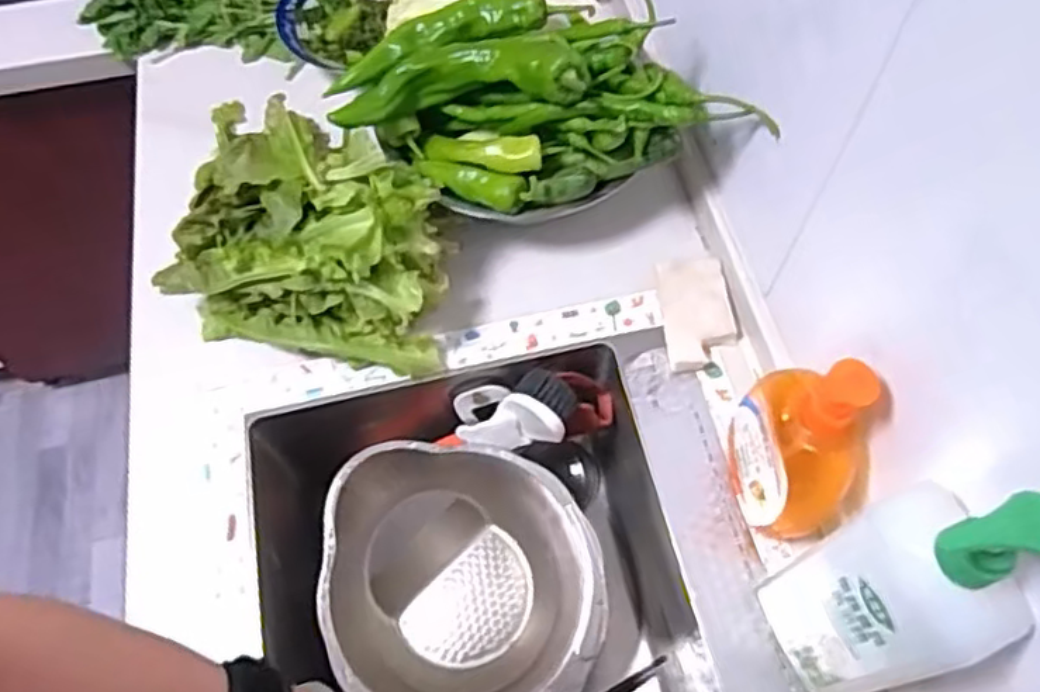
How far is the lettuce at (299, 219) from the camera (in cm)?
67.4
